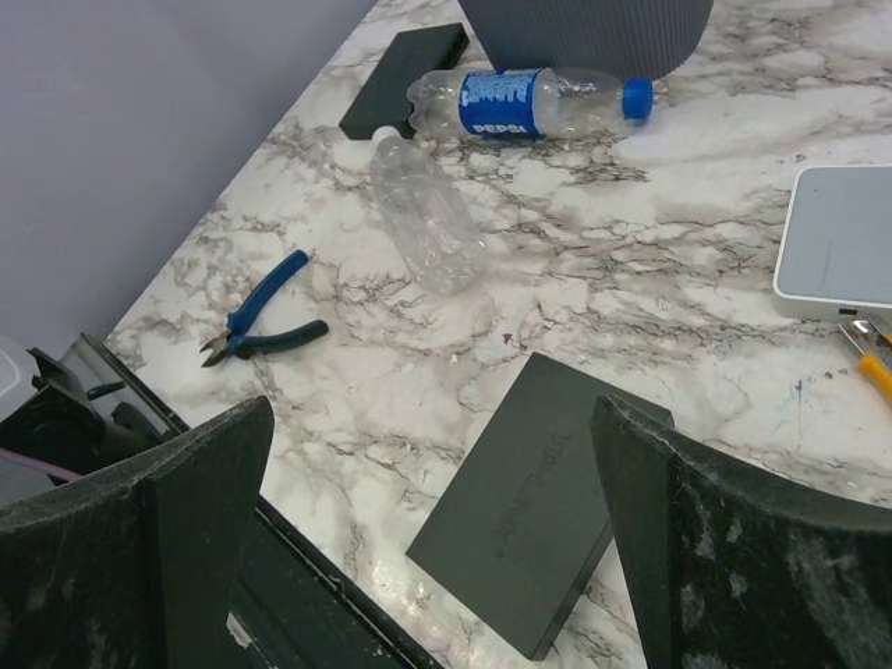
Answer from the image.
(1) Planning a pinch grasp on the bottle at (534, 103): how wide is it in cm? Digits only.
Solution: 5.4
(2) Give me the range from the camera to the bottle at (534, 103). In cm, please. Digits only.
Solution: 47.2
